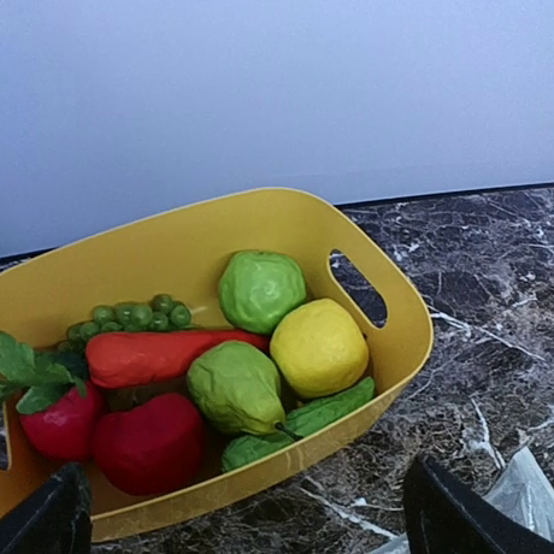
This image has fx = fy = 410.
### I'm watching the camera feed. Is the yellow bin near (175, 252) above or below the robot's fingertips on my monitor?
The yellow bin near (175, 252) appears above the robot's fingertips in the image.

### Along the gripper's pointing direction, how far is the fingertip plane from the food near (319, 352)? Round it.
Close to 18 cm.

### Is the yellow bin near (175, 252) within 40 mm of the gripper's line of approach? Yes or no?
No

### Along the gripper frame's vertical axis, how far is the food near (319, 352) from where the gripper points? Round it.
Move the gripper 9 cm down.

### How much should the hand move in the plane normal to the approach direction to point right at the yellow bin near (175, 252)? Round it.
Move 6 cm left and 5 cm down.

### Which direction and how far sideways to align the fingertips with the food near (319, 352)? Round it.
Probably 5 cm right.

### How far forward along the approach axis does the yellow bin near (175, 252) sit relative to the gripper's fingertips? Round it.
The yellow bin near (175, 252): 26 cm.

